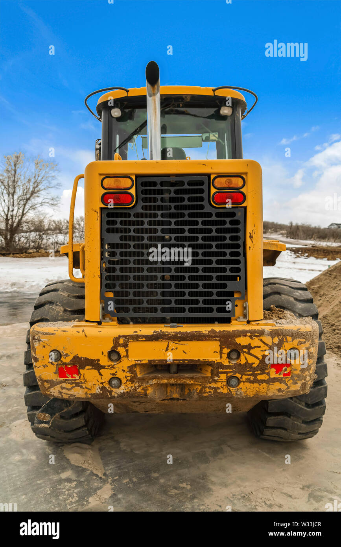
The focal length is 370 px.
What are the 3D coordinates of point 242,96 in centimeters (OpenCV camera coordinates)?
(71, -174, 368)

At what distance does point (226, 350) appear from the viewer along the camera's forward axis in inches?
94.0

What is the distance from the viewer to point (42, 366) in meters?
2.45

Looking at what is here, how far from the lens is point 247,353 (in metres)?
2.38

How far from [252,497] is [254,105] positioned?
11.2 ft

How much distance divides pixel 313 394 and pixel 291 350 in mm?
751

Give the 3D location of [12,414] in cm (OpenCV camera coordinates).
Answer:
(-163, 145, 386)

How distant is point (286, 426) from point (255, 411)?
1.30 ft

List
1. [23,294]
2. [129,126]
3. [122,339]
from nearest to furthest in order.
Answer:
[122,339]
[129,126]
[23,294]

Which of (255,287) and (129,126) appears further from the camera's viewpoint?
(129,126)

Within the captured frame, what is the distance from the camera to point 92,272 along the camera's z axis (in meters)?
2.61

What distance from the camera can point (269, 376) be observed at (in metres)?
2.42

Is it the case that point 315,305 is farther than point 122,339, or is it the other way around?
point 315,305

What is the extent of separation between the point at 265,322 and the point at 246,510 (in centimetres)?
119

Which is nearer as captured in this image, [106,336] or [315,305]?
[106,336]

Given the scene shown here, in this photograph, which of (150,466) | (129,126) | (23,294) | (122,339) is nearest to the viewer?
(122,339)

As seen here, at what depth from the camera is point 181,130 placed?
3.71m

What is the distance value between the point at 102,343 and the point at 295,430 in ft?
5.66

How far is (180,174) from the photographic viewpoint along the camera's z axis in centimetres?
259

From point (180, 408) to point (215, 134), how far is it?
260 centimetres

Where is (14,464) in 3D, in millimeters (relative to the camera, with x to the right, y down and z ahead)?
(-1225, 1502, 2945)

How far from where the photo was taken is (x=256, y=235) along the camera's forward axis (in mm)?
2596
